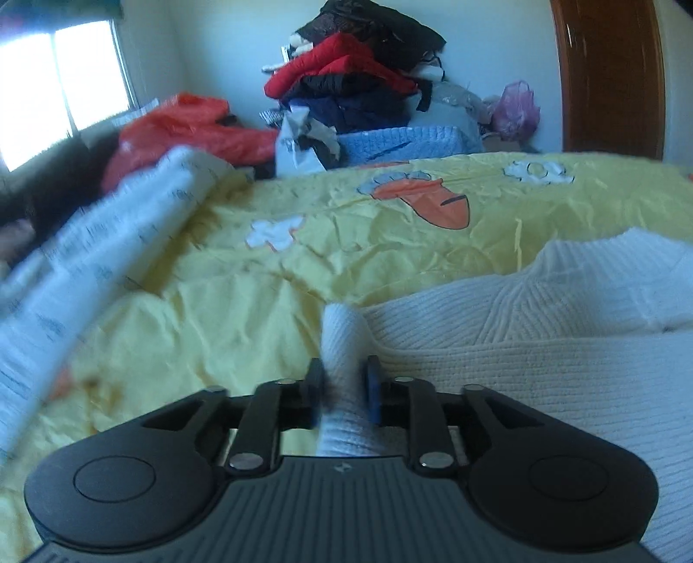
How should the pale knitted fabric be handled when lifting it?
Grip a fold gently and lift slowly
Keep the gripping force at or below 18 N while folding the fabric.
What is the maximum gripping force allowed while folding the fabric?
18 N
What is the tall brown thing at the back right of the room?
A wooden door
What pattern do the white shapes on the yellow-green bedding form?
Flowers
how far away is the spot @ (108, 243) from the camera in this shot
0.266 m
